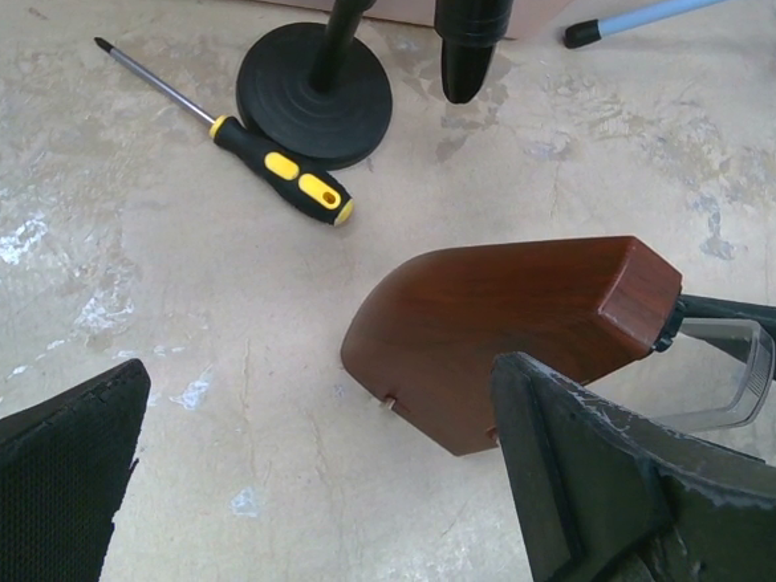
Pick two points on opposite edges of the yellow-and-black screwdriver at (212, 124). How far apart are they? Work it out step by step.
Real size ≈ 18.7 cm
Edges: (114, 59), (349, 215)
Apparent size = √((349 − 114)² + (215 − 59)²) = 282 px
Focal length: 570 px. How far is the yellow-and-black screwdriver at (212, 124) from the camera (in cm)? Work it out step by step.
Depth = focal length × real size / apparent size = 570 × 18.7 / 282 = 37.8 cm
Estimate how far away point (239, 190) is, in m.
0.373
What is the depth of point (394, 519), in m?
0.349
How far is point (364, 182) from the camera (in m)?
0.398
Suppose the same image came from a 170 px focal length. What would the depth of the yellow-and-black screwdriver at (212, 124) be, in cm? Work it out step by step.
Depth = focal length × real size / apparent size = 170 × 18.7 / 282 = 11.3 cm
